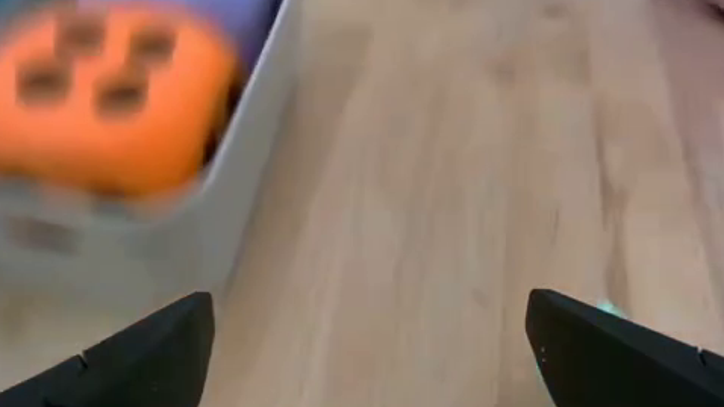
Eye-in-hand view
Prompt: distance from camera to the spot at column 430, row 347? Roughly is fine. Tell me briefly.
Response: That's 200 millimetres.

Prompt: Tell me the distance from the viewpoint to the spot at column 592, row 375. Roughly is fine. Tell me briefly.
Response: Roughly 86 millimetres from the viewpoint.

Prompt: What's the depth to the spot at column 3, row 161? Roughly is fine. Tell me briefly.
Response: About 136 millimetres from the camera.

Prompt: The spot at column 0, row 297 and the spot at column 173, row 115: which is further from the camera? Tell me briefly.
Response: Farther: the spot at column 0, row 297

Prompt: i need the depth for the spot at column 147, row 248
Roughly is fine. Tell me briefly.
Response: It's 145 millimetres away.

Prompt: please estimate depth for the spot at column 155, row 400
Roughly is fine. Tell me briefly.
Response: 75 millimetres from the camera.

